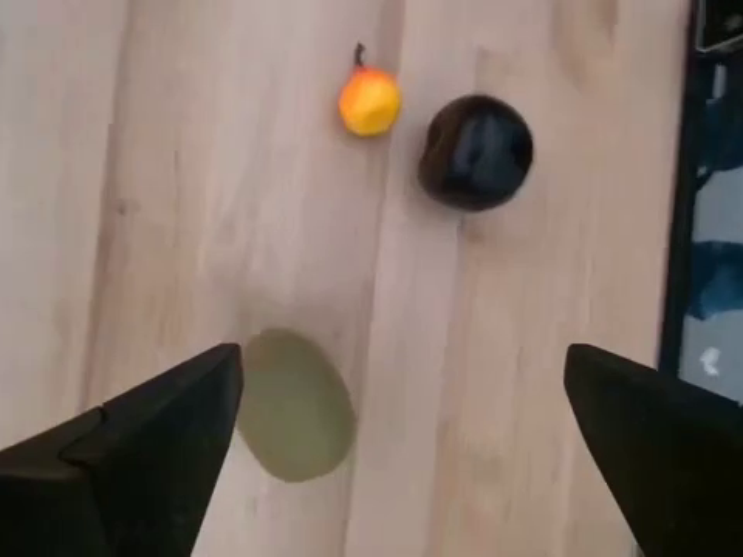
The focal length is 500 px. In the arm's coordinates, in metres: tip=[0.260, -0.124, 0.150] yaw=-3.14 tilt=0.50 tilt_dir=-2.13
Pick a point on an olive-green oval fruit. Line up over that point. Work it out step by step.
Olive-green oval fruit: pixel (294, 404)
Going straight down, the gripper lands at: (302, 340)
Error right in the picture ≈ -0.009 m
Error up in the picture ≈ -0.026 m
Picture right, in the arm's axes = (cos(yaw), sin(yaw)) = (cos(-3.14), sin(-3.14)) = (-1.000, -0.002)
Picture up, in the arm's axes = (-sin(yaw), cos(yaw)) = (0.002, -1.000)
Move = error right × picture right + error up × picture up = -0.009 × (-1.000, -0.002) + (-0.026) × (0.002, -1.000) = (0.009, 0.026) m
Goal = tip + move = (0.260, -0.124) + (0.009, 0.026) = (0.269, -0.098) m
Distance to move = √(0.009² + 0.026²) = 0.028 m
Lined up before the move (within 0.02 m)? 0.028 ≥ 0.02, so no
